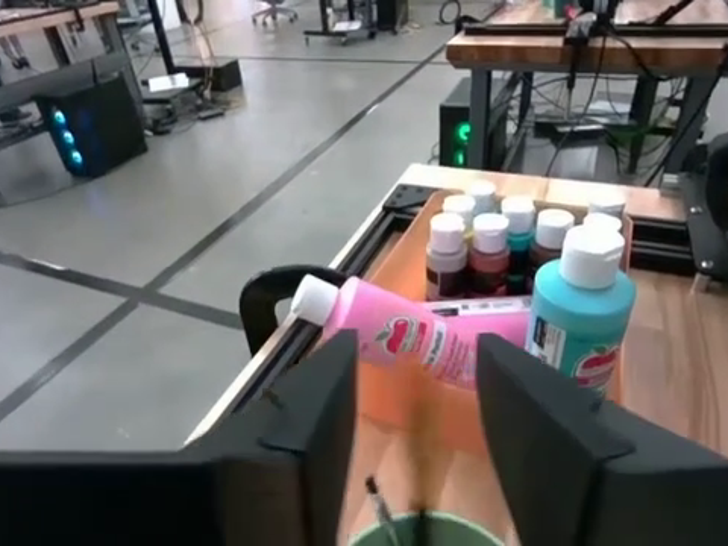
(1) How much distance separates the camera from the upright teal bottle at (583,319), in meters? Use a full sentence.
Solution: Seen from the camera, the upright teal bottle at (583,319) lies at a depth of 0.239 meters.
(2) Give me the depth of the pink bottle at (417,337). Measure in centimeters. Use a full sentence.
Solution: The pink bottle at (417,337) has a depth from the camera of 31.2 centimeters.
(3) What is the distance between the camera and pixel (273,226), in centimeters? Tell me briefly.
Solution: Along the camera's viewing axis, pixel (273,226) is 234.1 centimeters out.
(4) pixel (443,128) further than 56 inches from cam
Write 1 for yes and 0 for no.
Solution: 1
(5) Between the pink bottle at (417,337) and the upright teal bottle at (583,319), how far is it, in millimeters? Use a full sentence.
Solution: The distance separating the upright teal bottle at (583,319) and the pink bottle at (417,337) is roughly 106 millimeters.
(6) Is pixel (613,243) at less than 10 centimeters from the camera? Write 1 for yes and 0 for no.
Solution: 0
